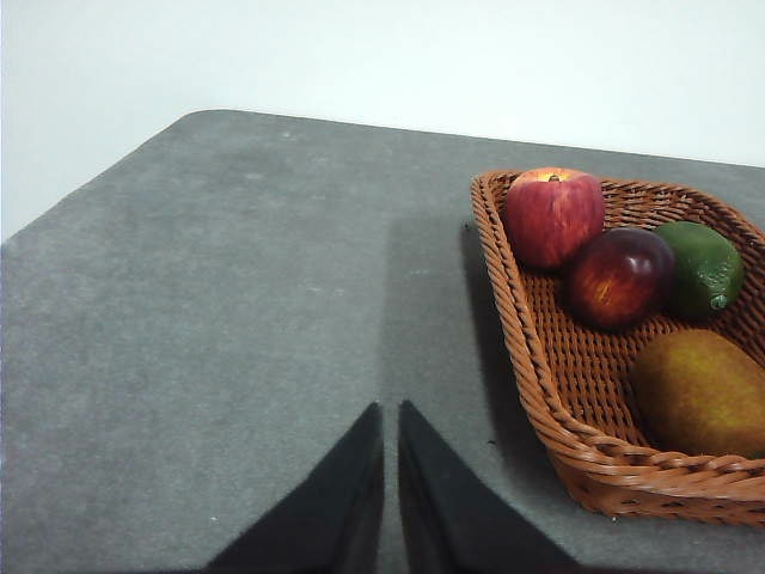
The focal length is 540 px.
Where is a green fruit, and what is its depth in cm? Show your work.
Position in the image: (699, 269)
Endpoints: (693, 222), (713, 316)
Span in pixels = √((713 − 693)² + (316 − 222)²) = 96 px
Real span ≈ 6.6 cm
Distance from the camera = focal length × real span ÷ span in pixels = 540 × 6.6 ÷ 96 = 37.1 cm
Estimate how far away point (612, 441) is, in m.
0.200
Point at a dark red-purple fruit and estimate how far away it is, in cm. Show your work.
Position in the image: (620, 279)
Endpoints: (596, 236), (642, 317)
Span in pixels = √((642 − 596)² + (317 − 236)²) = 93 px
Real span ≈ 5.6 cm
Distance from the camera = focal length × real span ÷ span in pixels = 540 × 5.6 ÷ 93 = 32.5 cm
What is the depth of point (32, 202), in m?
0.779
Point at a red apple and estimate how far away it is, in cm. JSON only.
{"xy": [552, 215], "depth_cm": 36.3}
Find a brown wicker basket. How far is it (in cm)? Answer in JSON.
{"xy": [538, 383], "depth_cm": 22.4}
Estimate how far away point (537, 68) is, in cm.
66.7
